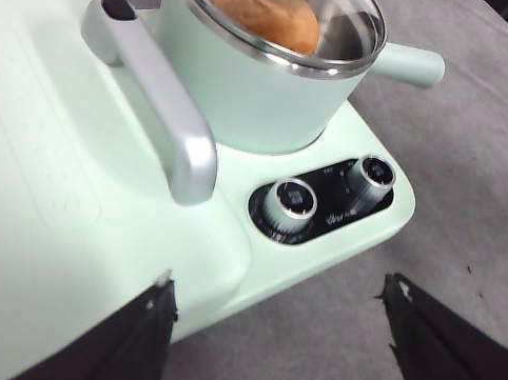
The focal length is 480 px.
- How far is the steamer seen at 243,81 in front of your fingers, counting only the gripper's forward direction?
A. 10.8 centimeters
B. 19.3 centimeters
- B
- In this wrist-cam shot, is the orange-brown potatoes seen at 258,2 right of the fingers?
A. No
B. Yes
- A
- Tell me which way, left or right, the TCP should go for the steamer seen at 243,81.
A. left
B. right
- A
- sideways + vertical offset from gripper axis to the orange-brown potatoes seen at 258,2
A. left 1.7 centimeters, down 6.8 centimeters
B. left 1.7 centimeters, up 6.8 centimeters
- B
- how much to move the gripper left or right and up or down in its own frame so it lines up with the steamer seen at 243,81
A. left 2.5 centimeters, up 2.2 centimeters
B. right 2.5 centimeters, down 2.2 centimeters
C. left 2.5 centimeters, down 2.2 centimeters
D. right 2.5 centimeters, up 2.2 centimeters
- A
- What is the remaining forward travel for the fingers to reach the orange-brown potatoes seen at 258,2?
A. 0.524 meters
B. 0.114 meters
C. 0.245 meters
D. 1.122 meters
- C
